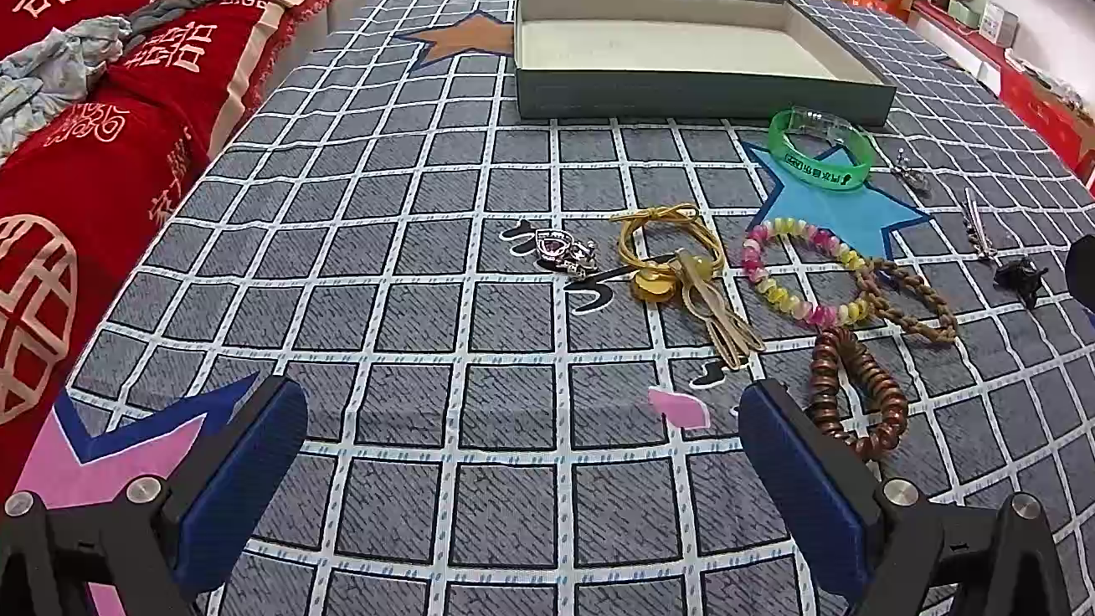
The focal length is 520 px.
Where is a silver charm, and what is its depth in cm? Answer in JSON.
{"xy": [567, 254], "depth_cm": 23.8}
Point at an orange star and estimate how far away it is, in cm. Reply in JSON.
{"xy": [479, 31], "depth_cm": 47.0}
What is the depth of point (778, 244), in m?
0.238
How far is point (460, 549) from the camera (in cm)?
14.1
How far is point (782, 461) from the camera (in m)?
0.082
